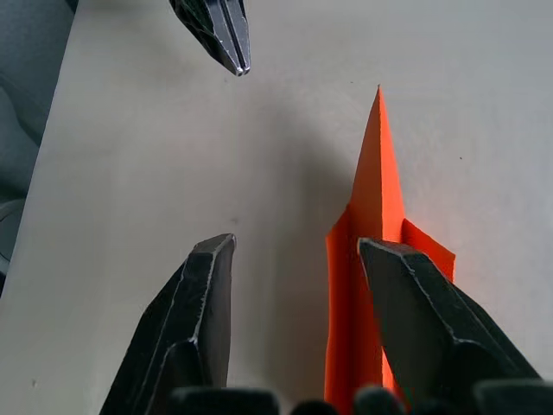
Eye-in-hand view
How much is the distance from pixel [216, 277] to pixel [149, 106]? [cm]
15.9

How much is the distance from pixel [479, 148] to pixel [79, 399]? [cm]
22.8

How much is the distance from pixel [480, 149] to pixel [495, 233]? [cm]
4.9

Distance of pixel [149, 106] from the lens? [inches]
7.9

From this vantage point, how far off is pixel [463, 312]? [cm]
6.3

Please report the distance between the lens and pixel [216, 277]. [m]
0.075

